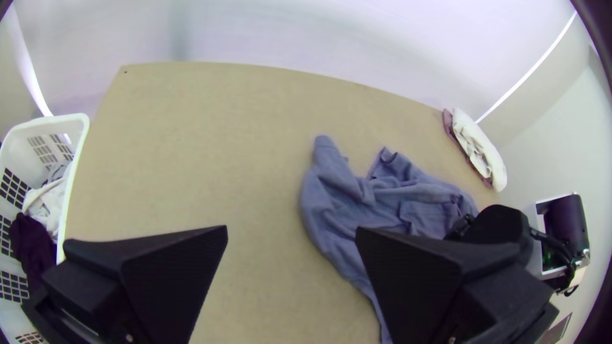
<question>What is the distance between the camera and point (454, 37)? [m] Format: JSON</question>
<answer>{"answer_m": 0.433}</answer>
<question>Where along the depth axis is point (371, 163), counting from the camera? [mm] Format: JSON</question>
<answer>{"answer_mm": 404}</answer>
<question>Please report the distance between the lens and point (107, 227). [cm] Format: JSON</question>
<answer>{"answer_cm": 22.3}</answer>
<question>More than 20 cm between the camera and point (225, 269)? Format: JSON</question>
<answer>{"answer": true}</answer>
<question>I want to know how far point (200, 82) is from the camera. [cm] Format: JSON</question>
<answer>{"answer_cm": 37.7}</answer>
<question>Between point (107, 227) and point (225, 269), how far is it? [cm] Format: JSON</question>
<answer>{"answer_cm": 18.4}</answer>
